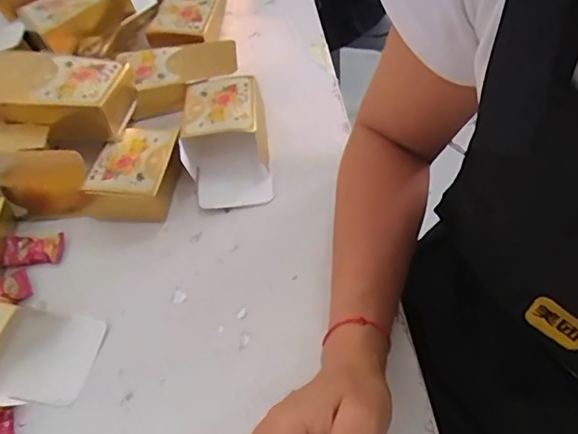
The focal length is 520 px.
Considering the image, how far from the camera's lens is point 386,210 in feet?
1.261

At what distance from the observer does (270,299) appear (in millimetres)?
422

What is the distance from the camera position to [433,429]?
342 mm

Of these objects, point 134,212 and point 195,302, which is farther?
point 134,212

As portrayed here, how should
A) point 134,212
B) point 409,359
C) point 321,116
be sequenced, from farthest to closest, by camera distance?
1. point 321,116
2. point 134,212
3. point 409,359

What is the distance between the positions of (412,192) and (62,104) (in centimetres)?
32.3

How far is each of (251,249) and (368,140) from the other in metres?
0.138

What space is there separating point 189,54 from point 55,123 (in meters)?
0.166

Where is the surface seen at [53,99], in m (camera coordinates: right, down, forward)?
(-0.212, -0.107, 0.475)

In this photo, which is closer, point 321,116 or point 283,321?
point 283,321

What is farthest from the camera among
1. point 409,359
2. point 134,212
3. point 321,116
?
point 321,116

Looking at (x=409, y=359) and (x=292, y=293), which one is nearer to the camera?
(x=409, y=359)

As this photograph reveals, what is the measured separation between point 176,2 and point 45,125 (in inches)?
9.21

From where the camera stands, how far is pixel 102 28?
0.621 m

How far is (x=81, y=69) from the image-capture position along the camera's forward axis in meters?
0.497

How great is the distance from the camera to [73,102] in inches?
18.67

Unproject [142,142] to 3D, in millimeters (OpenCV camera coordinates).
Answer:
(-137, -69, 489)

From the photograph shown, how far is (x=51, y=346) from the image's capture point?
0.424 metres

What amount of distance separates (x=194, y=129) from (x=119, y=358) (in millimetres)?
212

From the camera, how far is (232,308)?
419 millimetres

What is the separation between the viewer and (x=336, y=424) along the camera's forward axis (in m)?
0.265

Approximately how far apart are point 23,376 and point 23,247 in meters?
0.124

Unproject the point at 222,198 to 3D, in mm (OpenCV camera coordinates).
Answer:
(-62, -17, 484)
